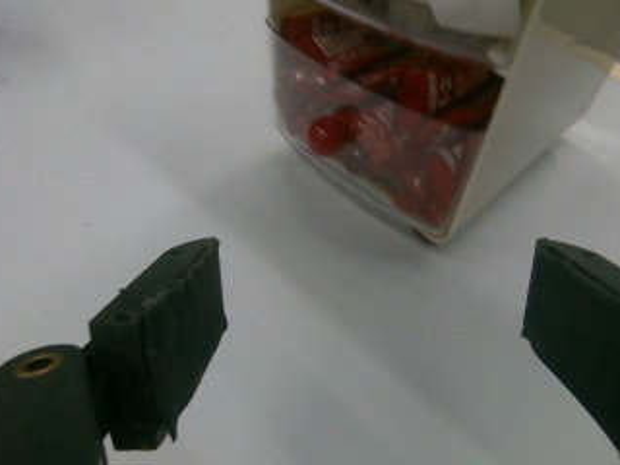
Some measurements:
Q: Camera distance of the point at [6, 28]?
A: Roughly 371 millimetres
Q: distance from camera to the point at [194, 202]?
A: Roughly 237 millimetres
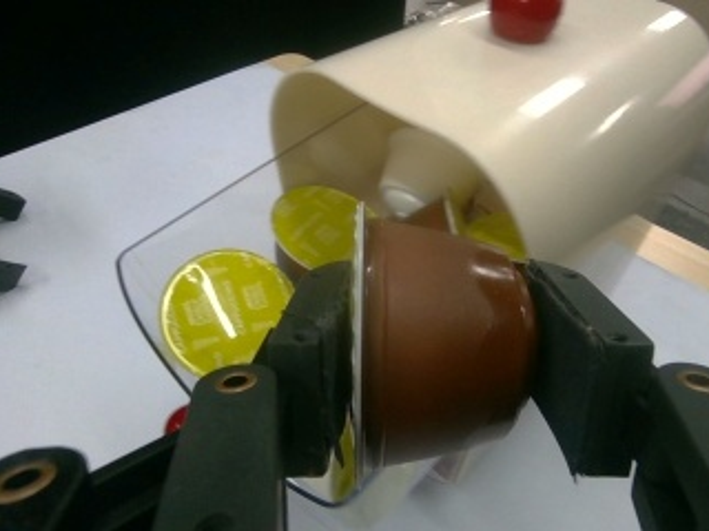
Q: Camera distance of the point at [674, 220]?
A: Roughly 1340 millimetres
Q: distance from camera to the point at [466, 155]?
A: Roughly 125 millimetres
